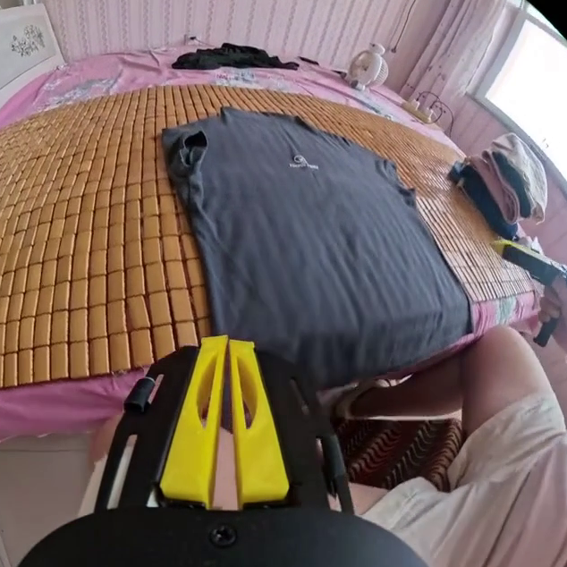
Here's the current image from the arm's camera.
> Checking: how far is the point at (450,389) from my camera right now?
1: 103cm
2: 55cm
2
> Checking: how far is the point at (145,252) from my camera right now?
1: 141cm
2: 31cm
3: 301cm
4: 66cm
2
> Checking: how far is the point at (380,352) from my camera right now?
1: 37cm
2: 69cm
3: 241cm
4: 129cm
1
